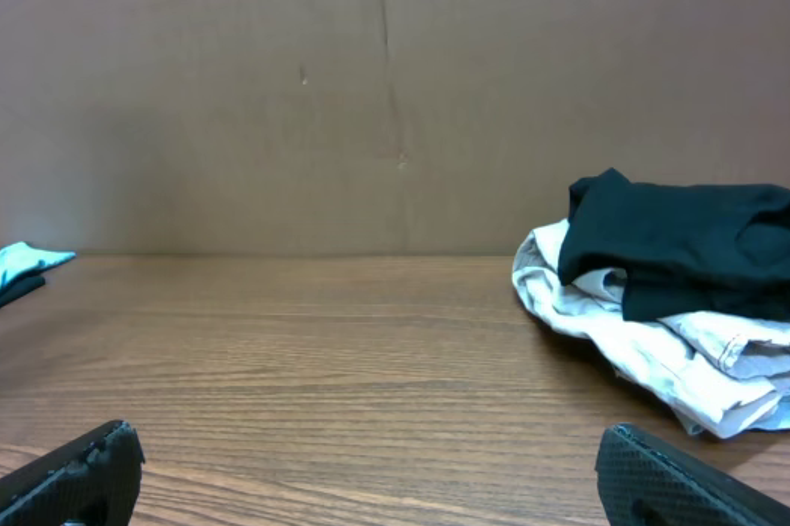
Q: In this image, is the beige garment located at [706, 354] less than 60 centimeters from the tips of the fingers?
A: Yes.
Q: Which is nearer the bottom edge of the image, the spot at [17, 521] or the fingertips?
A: The spot at [17, 521].
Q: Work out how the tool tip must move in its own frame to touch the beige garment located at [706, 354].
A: Right: 21.9 centimeters, down: 11.0 centimeters, forward: 19.4 centimeters.
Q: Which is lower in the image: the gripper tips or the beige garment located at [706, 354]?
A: The gripper tips.
